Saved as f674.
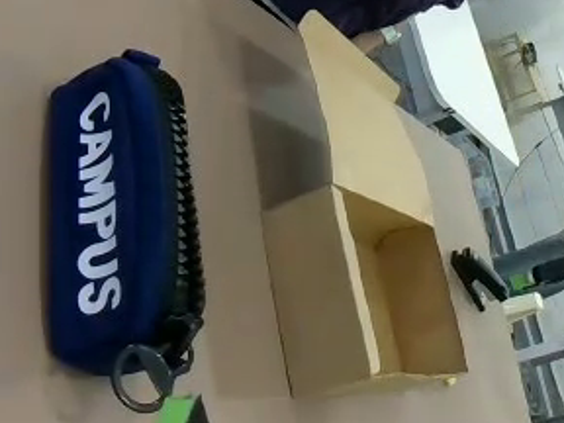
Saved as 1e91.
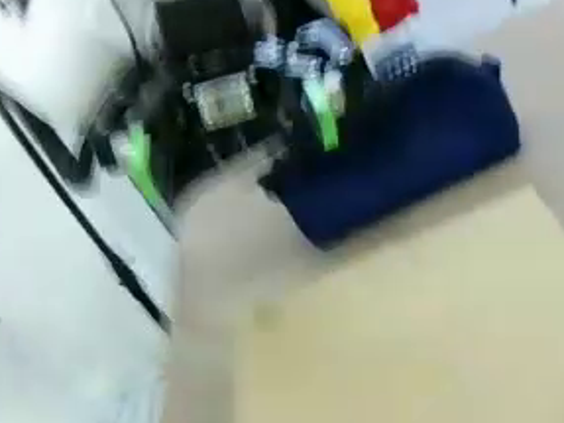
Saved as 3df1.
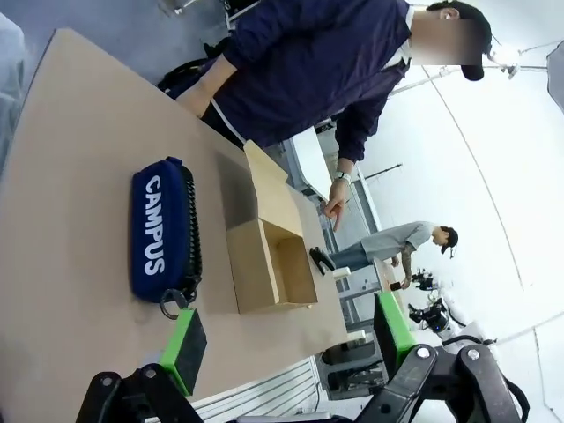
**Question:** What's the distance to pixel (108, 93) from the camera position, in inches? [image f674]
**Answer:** Around 18.5 inches.

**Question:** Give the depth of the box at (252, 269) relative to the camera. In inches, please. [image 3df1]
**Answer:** About 25.0 inches.

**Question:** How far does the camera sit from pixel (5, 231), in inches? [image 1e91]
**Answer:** 37.9 inches from the camera.

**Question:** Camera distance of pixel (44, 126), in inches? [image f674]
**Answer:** Close to 19.4 inches.

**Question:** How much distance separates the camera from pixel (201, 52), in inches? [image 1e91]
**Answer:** I'd estimate 16.1 inches.

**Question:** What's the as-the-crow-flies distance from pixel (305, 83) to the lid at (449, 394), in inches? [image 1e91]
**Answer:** ~6.8 inches

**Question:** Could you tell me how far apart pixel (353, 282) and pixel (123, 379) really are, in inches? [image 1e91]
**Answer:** About 22.4 inches apart.

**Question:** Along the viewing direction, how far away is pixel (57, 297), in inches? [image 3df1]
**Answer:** About 11.7 inches.

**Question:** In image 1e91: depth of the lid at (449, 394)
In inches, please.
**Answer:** I'd say 11.3 inches.

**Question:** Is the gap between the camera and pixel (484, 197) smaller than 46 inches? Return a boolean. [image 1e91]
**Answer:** true

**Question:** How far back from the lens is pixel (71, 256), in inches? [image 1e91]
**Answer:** Approximately 41.3 inches.

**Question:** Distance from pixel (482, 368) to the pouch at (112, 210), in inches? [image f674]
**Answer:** Around 31.1 inches, point to point.

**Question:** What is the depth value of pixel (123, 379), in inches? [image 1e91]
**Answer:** It's 34.5 inches away.

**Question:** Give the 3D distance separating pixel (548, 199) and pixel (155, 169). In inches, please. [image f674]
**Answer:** The distance is about 152.8 inches.

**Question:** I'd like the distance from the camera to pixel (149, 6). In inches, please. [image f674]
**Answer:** Around 25.4 inches.

